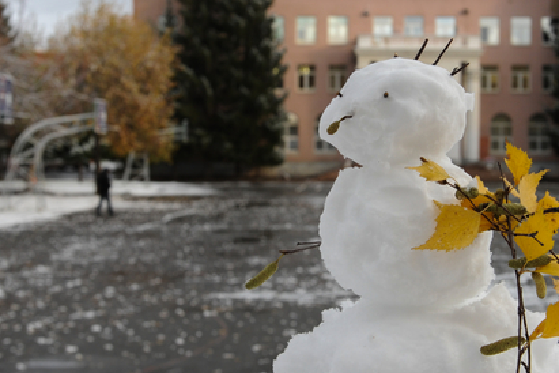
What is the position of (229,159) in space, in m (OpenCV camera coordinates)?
(-3.03, -1.62, 40.13)

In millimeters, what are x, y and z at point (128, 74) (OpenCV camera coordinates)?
(-6648, -4978, 29516)

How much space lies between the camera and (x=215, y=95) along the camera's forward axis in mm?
39748

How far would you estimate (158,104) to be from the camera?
30181mm

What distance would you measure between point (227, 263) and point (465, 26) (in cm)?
3690

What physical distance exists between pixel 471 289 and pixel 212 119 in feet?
126

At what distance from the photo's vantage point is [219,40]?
40.6m

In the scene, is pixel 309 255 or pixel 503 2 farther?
pixel 503 2

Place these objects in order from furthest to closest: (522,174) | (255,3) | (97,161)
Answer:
(255,3)
(97,161)
(522,174)

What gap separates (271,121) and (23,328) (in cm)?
3376

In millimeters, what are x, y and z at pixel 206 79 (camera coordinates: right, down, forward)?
(-4339, -6387, 39421)

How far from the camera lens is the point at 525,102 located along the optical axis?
43833 millimetres

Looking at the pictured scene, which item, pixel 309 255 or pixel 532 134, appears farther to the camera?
pixel 532 134

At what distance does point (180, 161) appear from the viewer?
41634 mm

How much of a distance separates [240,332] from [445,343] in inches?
208

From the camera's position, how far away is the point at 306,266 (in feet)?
37.7

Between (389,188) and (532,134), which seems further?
(532,134)

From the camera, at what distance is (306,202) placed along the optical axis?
24.1 meters

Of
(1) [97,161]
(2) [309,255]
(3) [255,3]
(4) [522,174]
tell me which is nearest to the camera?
(4) [522,174]

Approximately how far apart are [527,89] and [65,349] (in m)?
43.0

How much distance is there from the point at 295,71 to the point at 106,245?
33380 mm

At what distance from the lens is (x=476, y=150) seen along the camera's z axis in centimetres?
4144

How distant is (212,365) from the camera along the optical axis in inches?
227
